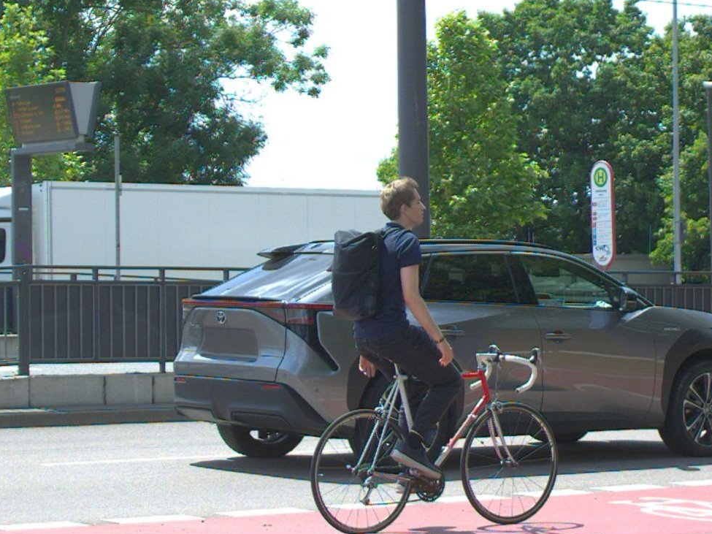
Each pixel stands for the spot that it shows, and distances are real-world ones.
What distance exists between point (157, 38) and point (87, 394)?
50810 millimetres

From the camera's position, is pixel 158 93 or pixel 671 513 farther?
pixel 158 93

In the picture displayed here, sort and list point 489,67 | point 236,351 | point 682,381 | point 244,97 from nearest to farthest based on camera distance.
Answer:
point 236,351 → point 682,381 → point 489,67 → point 244,97

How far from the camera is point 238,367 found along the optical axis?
16.2 meters

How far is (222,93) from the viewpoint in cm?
7071

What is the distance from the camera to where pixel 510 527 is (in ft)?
45.7

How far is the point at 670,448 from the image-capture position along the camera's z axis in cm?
1827

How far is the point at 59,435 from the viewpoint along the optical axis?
814 inches

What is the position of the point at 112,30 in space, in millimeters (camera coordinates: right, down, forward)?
(-7020, -6768, 72118)

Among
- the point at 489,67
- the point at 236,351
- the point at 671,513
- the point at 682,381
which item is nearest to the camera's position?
the point at 671,513

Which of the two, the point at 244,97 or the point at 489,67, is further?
the point at 244,97

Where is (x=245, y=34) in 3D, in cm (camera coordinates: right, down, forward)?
(-318, -659, 7170)

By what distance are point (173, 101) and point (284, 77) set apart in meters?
3.29

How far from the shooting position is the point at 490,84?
212 feet

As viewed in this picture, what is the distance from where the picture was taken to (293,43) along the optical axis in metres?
73.9

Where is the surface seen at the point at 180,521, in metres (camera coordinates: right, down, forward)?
(-0.99, 1.43, 14.10)

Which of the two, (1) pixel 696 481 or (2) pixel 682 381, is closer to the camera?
(1) pixel 696 481

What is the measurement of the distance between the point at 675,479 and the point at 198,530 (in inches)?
176

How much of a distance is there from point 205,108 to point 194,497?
55603mm

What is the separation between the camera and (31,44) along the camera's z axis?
2250 inches

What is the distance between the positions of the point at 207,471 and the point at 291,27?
57.9 metres

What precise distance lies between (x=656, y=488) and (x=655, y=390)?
167cm

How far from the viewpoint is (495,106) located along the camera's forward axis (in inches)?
2509
